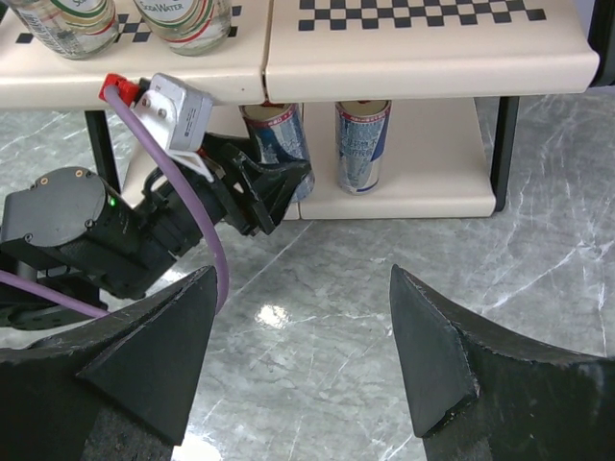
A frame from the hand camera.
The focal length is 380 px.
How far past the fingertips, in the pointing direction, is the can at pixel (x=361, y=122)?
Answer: About 21.8 cm
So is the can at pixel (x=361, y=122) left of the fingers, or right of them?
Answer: Right
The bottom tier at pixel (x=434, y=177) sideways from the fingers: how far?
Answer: Right 14.8 cm
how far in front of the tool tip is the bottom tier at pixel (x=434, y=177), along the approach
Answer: About 26.0 cm
